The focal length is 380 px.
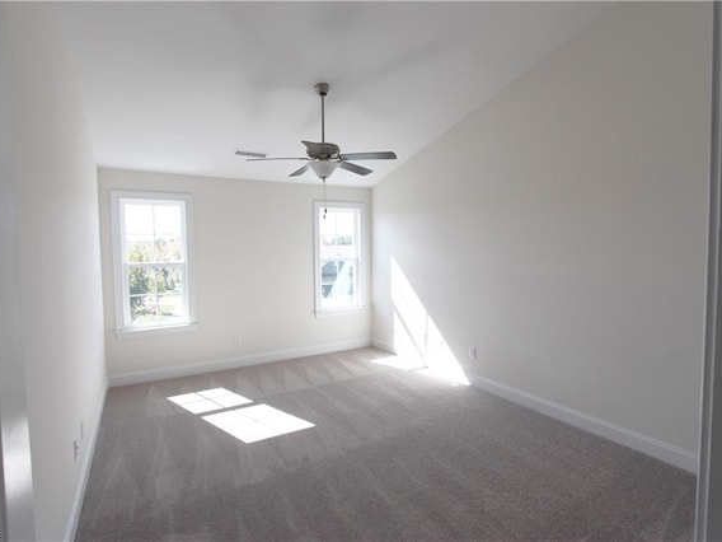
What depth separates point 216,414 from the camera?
365 cm

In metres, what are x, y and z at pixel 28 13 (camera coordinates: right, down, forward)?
(-1.45, -1.12, 1.62)

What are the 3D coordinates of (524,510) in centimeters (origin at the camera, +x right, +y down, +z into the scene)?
(96, 141, 231)

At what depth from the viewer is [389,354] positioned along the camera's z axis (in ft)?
18.6

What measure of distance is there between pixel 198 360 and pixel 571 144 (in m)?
4.67

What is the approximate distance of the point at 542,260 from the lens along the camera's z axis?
3.62m

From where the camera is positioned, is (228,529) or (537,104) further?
(537,104)

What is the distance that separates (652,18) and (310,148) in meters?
2.60

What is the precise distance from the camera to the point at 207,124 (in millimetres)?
3609

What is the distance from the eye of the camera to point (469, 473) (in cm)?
268

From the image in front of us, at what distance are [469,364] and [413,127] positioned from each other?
107 inches

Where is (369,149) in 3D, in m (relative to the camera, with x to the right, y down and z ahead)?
(0.09, -1.44, 4.57)

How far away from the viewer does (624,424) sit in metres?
3.09

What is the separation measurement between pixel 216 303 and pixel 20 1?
12.2 ft

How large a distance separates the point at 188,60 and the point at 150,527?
304cm

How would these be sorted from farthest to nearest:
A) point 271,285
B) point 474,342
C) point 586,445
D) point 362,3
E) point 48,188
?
point 271,285 → point 474,342 → point 586,445 → point 362,3 → point 48,188

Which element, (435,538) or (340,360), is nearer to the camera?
(435,538)

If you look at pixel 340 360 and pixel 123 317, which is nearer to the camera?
pixel 123 317

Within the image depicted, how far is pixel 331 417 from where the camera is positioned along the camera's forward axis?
11.7 feet

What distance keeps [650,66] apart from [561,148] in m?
0.77

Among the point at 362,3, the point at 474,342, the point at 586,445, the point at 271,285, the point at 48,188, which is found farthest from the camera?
the point at 271,285

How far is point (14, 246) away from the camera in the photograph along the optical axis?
710 millimetres

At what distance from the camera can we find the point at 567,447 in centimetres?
304
